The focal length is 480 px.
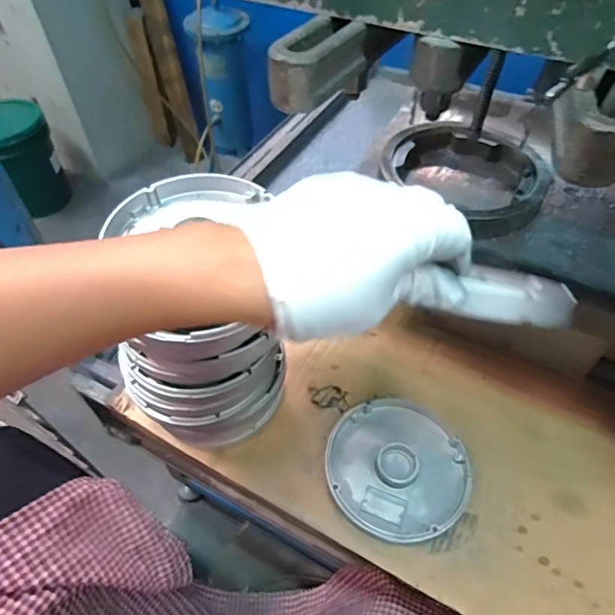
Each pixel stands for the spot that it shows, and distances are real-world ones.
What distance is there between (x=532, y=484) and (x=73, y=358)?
450mm

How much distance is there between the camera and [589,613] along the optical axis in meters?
0.412

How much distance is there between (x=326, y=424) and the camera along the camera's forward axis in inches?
20.54

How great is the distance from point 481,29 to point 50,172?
2037 mm

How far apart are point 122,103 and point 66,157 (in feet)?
1.121

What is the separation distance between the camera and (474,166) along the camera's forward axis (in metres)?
0.530

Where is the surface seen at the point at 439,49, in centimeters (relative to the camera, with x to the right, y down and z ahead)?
(6.8, -13.3, 24.8)

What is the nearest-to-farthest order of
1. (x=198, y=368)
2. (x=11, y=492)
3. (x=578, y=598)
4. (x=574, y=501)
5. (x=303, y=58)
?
(x=303, y=58), (x=198, y=368), (x=578, y=598), (x=574, y=501), (x=11, y=492)

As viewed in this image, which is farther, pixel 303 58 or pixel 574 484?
pixel 574 484

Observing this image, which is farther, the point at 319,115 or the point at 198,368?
the point at 319,115

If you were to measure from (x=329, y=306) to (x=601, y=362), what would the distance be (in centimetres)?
42.8

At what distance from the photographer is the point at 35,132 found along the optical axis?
1788mm

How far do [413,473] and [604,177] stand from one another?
35.2 cm

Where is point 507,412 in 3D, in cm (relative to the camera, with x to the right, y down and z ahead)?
(22.0, 11.6, 53.0)

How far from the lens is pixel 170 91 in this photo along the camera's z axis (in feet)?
6.664

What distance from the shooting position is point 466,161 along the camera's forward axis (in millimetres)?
535

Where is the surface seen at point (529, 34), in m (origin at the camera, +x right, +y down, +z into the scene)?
(0.104, -0.128, 0.226)

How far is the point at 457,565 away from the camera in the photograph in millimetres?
436

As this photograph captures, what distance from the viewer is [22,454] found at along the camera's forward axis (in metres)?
0.524

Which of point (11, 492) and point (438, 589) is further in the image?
point (11, 492)

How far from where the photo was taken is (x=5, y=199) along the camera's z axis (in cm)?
53.7

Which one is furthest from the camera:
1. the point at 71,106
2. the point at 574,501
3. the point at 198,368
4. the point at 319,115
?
the point at 71,106

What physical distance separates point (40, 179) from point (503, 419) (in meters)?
1.963
